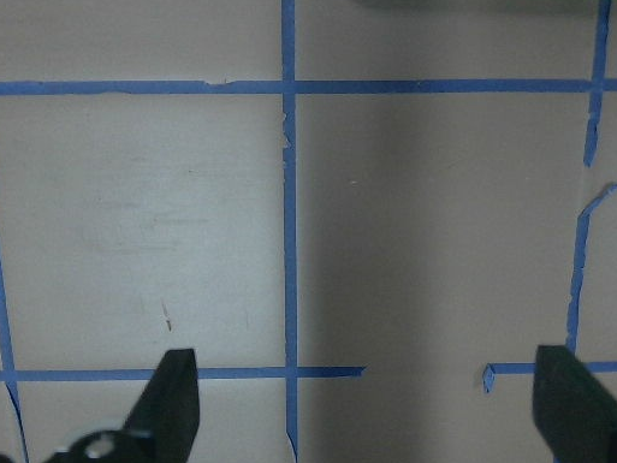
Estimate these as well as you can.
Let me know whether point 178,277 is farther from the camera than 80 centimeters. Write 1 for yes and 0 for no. 0
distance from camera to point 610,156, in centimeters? ~43.7 centimeters
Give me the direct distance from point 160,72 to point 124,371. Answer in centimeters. ~24.7 centimeters
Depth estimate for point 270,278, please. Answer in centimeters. ~46.0 centimeters
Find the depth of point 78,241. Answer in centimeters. ~45.3 centimeters
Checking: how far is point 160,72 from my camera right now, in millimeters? ~424 millimeters
